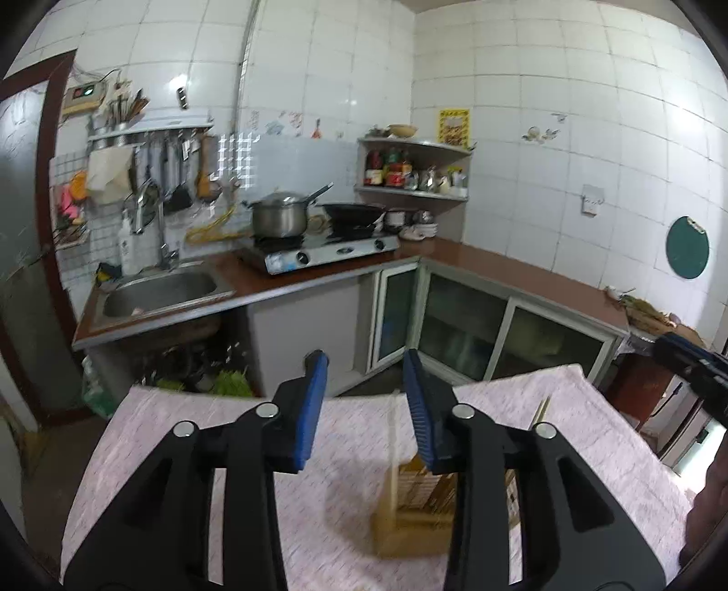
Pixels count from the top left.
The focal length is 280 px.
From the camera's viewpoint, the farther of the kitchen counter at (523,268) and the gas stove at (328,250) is the kitchen counter.
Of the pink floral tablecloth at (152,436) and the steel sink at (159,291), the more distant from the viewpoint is the steel sink.
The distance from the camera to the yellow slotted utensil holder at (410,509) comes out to 0.27 m.
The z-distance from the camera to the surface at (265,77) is 1.07 m.
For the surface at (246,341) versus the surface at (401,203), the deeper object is the surface at (401,203).
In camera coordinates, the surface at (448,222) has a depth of 1.88 m.
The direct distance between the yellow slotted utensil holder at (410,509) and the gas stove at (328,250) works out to 0.97 m.
